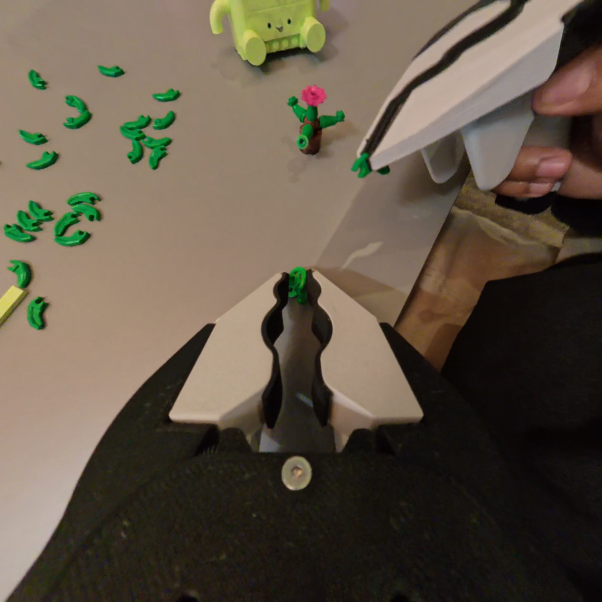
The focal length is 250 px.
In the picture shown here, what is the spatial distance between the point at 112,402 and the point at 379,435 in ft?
0.470

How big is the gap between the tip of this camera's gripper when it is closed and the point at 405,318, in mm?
72

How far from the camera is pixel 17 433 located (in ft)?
0.426

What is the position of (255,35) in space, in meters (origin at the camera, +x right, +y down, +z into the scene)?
(-0.032, -0.189, 0.180)

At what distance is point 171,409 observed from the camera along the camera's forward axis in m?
0.066

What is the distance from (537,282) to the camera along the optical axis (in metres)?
0.146

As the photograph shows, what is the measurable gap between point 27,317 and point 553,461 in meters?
0.269

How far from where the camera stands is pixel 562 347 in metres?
0.121

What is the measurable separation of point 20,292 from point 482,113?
0.794 feet

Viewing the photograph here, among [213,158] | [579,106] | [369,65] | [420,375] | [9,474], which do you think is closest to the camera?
[420,375]

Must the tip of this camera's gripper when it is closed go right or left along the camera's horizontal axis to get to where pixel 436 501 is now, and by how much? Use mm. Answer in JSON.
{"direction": "right", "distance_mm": 25}

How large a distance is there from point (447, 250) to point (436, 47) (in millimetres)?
109

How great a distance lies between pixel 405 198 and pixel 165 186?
168 mm

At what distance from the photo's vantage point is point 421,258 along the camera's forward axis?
16.8 centimetres

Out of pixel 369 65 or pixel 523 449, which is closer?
pixel 523 449

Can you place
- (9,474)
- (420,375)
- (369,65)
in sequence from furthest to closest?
(369,65) → (9,474) → (420,375)

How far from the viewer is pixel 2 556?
0.116 m

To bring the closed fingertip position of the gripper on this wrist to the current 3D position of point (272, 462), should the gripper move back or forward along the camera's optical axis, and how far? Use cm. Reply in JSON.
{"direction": "back", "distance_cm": 10.1}

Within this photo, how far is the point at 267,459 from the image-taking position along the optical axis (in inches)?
2.06

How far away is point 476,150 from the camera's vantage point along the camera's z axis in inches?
4.30

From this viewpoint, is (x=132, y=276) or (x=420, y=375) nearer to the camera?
(x=420, y=375)

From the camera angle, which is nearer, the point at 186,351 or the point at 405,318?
the point at 186,351

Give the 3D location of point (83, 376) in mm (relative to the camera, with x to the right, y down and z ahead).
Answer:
(-119, 41, 139)

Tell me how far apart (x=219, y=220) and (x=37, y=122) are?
0.509 ft

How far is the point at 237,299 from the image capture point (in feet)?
0.508

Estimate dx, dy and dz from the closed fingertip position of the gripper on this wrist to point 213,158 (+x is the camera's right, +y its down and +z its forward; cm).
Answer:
(-6.2, -8.8, 2.9)

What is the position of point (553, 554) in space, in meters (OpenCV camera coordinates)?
(0.094, 0.094, 0.094)
